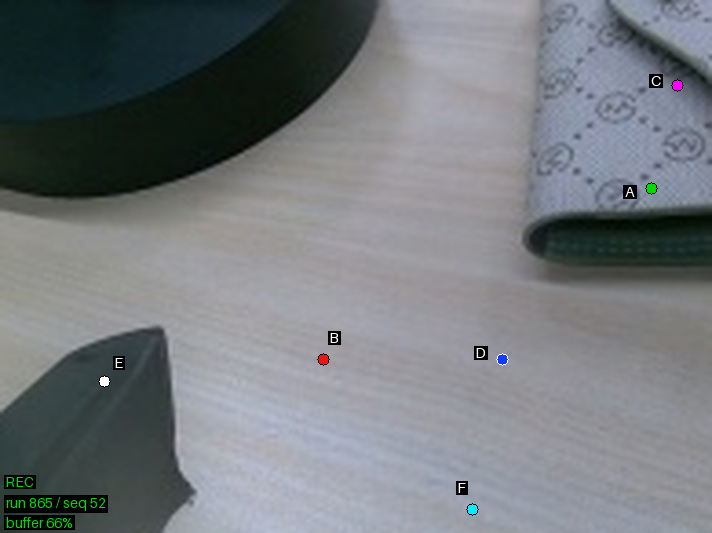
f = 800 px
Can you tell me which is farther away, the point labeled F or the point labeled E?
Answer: The farther one is the point labeled F.
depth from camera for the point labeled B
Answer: 7.0 inches or so.
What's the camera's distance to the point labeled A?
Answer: 6.4 inches or so.
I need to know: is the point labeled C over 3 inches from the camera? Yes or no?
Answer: Yes.
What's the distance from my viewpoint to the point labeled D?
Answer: Somewhere near 6.6 inches.
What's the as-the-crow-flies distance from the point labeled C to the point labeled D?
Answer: I'd say 2.8 inches.
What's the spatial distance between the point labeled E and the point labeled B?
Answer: Roughly 3.8 inches in a straight line.
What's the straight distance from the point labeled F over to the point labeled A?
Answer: 3.0 inches or so.
